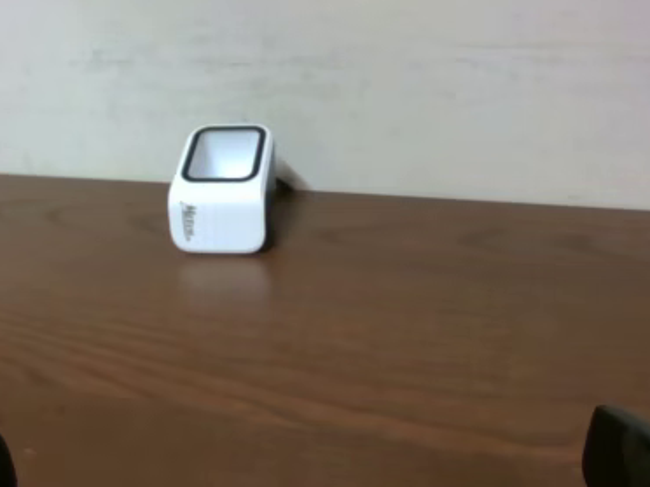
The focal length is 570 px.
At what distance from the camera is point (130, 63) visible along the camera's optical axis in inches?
24.04

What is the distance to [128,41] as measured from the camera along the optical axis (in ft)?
1.967

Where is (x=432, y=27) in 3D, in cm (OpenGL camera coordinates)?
(9.7, 19.9, -53.5)

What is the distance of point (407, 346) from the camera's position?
1.284 ft

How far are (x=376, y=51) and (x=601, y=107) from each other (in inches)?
8.33

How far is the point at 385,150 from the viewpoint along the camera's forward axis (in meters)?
0.597

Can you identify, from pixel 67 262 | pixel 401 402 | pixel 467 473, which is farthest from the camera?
pixel 67 262

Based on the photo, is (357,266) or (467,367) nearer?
(467,367)

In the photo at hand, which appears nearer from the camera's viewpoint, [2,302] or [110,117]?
[2,302]

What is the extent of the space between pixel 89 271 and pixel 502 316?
0.344 m

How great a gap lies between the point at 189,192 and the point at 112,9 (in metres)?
0.251

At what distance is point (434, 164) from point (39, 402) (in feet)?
1.394

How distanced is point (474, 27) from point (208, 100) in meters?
0.276

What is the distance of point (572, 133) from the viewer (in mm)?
552

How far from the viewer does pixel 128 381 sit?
1.187ft

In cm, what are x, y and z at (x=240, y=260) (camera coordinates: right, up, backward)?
(-7.6, -1.6, -49.9)

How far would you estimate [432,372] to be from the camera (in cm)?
36.7

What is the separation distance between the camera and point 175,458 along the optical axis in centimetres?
30.6

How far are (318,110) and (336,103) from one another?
20 millimetres

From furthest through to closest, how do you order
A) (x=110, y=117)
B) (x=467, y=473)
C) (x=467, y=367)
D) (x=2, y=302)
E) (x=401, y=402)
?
(x=110, y=117) > (x=2, y=302) > (x=467, y=367) > (x=401, y=402) > (x=467, y=473)

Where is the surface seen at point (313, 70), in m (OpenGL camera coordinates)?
(-0.012, 0.173, -0.574)

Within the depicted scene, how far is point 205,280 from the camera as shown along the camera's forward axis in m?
0.472

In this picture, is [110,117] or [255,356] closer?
[255,356]
